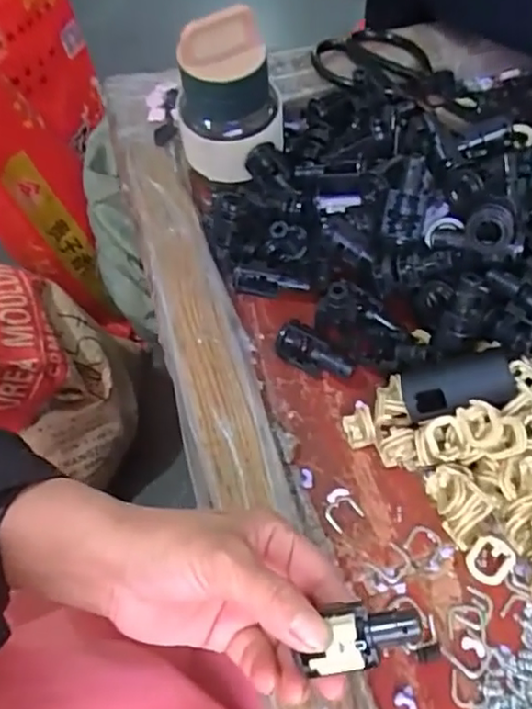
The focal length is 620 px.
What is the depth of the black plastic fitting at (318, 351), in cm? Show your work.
Endpoints: (278, 332), (350, 377)
Real size ≈ 5.5 cm
Size in the image = √((350 − 278)² + (377 − 332)²) = 85 px
Depth = focal length × real size ÷ size in the image = 620 × 5.5 ÷ 85 = 40.1 cm
